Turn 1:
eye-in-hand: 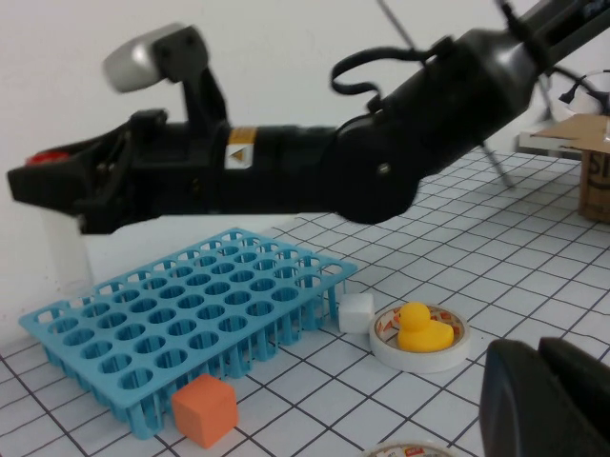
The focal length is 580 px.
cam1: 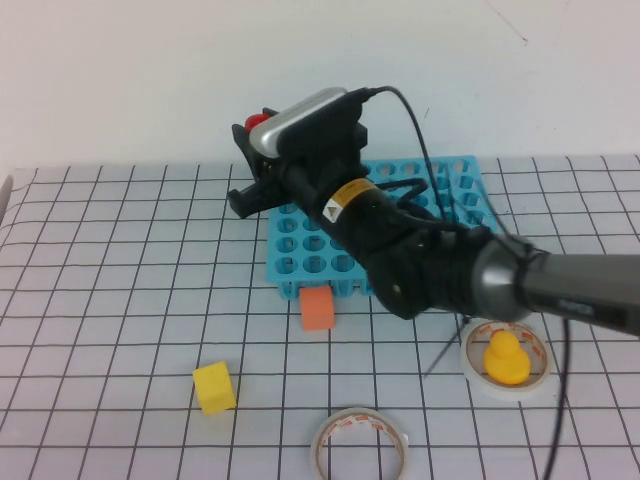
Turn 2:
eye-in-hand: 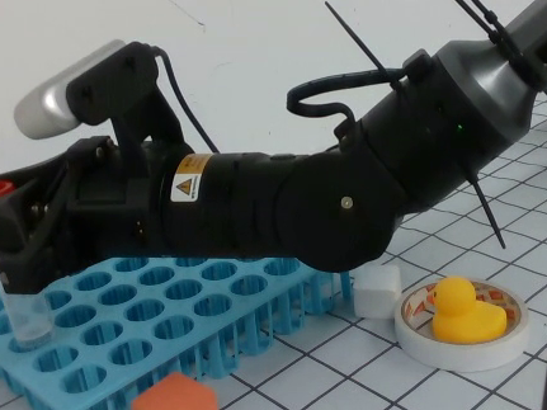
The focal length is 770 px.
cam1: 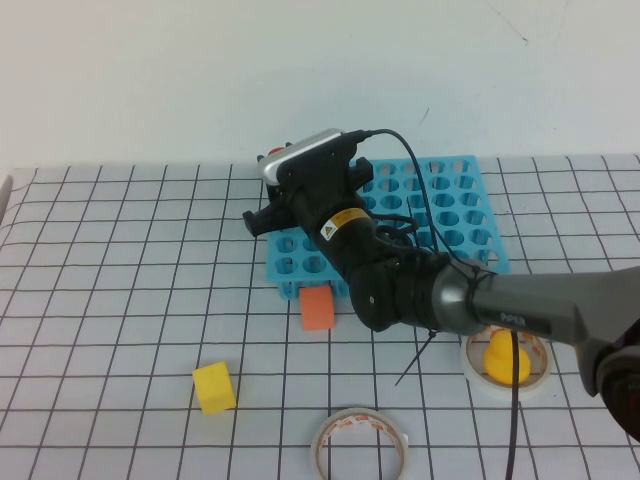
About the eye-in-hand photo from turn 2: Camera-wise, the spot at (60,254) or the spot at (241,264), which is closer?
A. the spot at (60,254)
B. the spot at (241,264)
A. the spot at (60,254)
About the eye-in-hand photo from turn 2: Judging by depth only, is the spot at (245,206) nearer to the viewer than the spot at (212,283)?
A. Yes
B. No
A. Yes
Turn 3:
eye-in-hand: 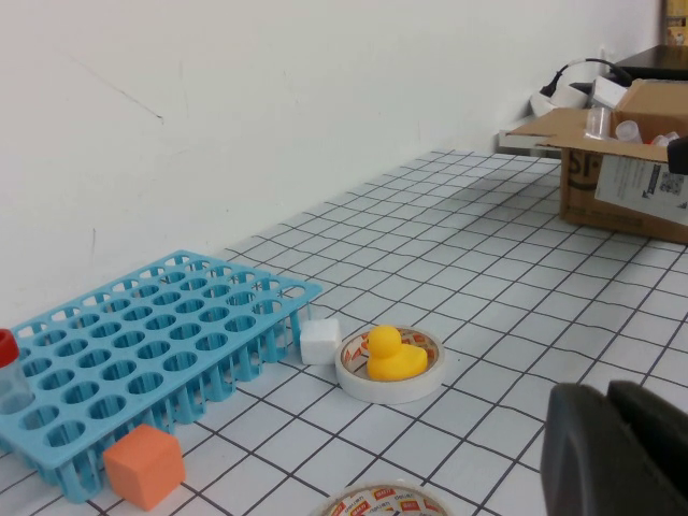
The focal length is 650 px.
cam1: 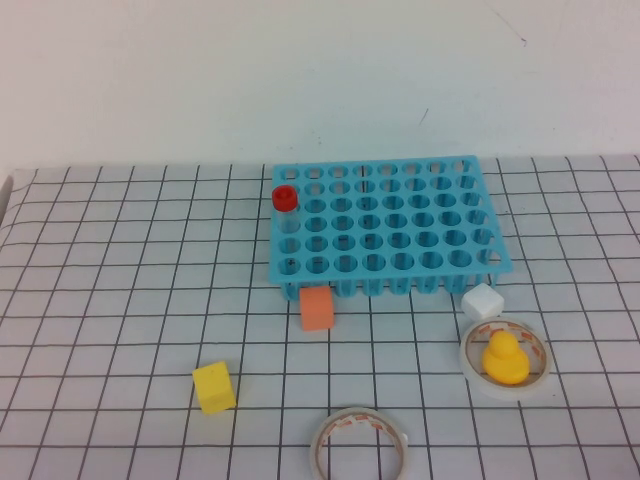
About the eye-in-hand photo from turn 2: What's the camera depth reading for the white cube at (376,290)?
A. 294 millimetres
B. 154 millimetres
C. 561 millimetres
C. 561 millimetres
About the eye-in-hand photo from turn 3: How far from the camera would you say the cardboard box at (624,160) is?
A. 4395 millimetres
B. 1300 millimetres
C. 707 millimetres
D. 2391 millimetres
C. 707 millimetres
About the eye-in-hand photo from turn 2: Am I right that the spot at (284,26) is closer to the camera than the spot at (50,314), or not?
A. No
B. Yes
A. No
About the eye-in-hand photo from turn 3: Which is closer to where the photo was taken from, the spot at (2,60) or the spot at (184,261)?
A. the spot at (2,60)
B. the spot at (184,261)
A. the spot at (2,60)
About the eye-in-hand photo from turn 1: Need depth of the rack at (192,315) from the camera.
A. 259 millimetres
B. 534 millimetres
B. 534 millimetres
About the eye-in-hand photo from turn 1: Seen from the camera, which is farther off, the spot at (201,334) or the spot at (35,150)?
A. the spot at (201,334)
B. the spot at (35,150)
B. the spot at (35,150)
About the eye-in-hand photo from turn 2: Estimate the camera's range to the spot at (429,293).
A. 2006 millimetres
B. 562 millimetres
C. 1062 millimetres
B. 562 millimetres
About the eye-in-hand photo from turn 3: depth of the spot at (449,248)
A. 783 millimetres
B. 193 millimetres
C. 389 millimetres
A. 783 millimetres
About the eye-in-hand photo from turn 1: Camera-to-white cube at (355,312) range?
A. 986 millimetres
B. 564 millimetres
B. 564 millimetres
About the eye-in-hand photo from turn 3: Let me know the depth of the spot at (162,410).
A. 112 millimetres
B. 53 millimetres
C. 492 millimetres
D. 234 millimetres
C. 492 millimetres
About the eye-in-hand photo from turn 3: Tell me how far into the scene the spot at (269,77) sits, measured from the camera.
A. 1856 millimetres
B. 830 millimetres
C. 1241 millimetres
B. 830 millimetres
